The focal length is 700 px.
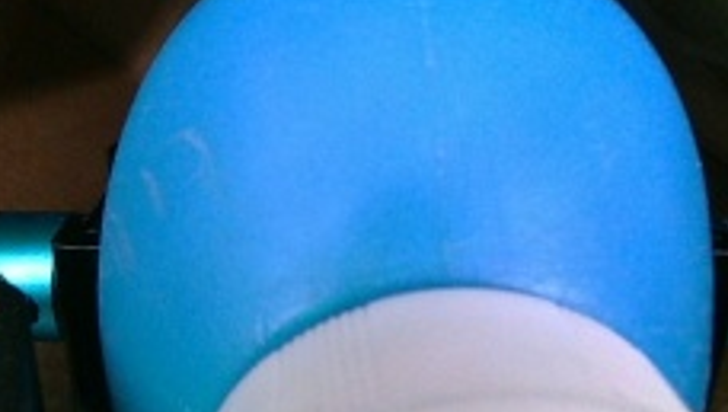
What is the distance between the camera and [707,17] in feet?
0.23

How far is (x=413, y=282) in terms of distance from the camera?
0.204ft

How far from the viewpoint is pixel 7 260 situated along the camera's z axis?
7.8 centimetres

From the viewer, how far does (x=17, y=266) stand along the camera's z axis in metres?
0.08

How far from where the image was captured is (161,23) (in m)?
0.20

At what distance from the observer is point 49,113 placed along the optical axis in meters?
0.15

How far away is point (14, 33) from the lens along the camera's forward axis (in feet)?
0.56

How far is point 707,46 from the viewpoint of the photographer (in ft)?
0.26

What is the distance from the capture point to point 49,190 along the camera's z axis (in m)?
0.13
